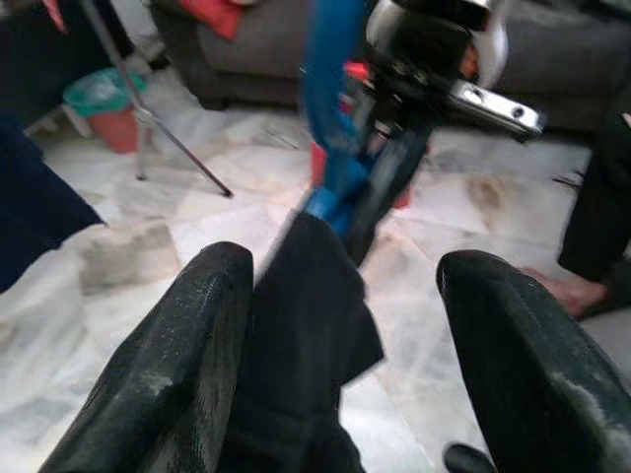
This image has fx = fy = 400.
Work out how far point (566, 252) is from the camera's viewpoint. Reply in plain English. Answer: It's 908 mm away.
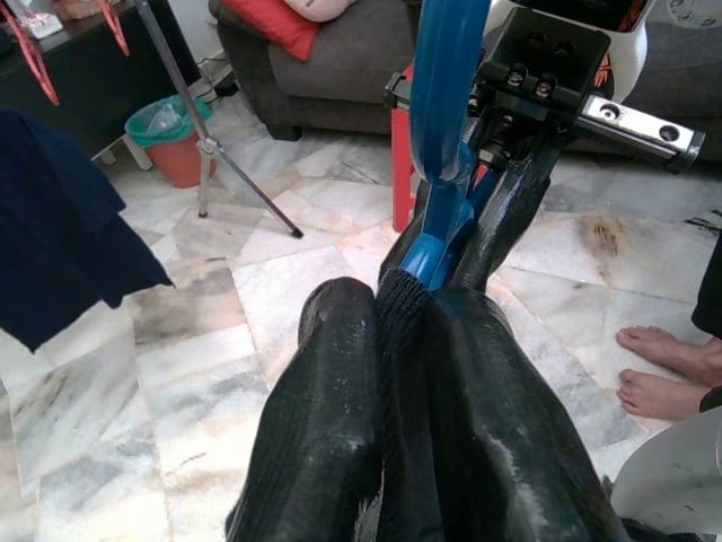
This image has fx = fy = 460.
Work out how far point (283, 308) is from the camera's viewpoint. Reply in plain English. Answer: It's 1243 mm away.
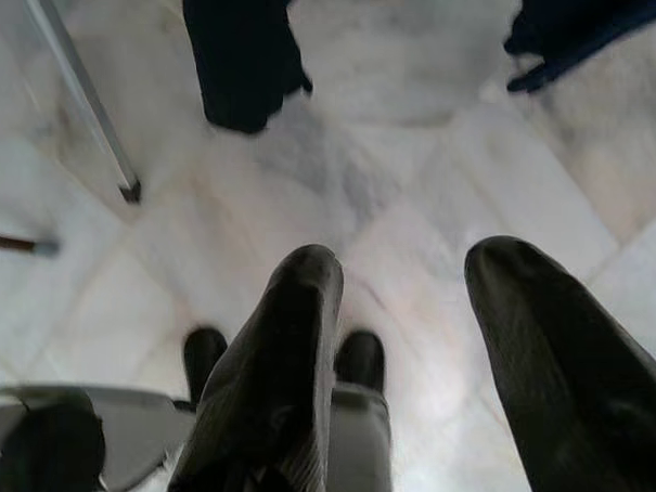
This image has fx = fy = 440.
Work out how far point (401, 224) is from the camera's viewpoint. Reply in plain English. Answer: It's 647 mm away.
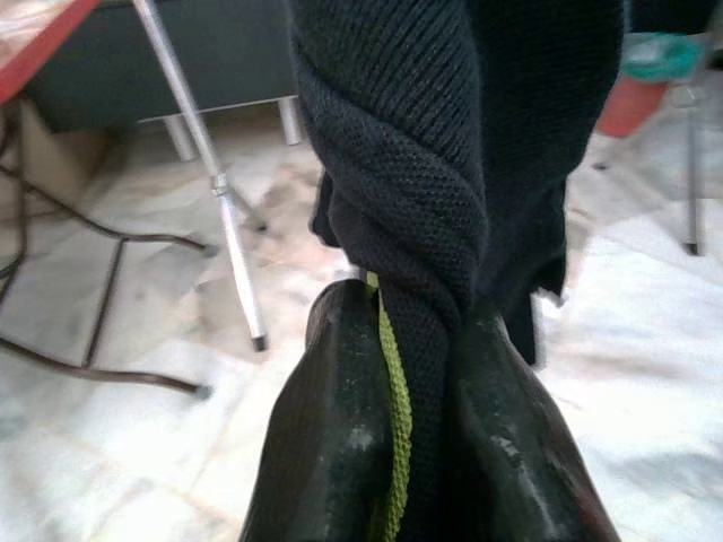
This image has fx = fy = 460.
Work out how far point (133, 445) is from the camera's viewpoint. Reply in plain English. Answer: It's 887 mm away.
